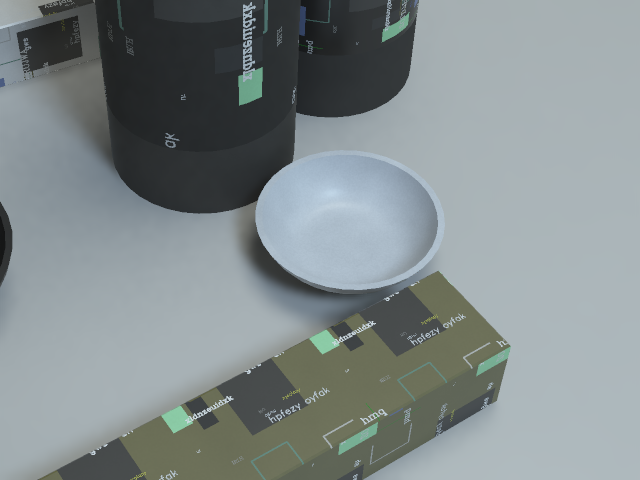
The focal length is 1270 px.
How far off is the bowl at 349,221 from whoever took this picture? about 57.9 centimetres
Could you estimate how far the spot at pixel 313,300 is from the camera? about 55.3 centimetres
is the spot at pixel 317,52 closer than 25 centimetres to the camera
Answer yes or no. no
Give the depth of the spot at pixel 163,388 relative to the camera. about 51.9 centimetres
Need depth of the spot at pixel 491,287 from the camera. about 56.2 centimetres
What's the distance from my viewpoint to the spot at pixel 353,245? about 57.0 centimetres
What's the distance to the spot at pixel 186,356 from the camera position? about 53.0 centimetres
I want to know how far the spot at pixel 303,54 is from the camera. about 60.3 centimetres
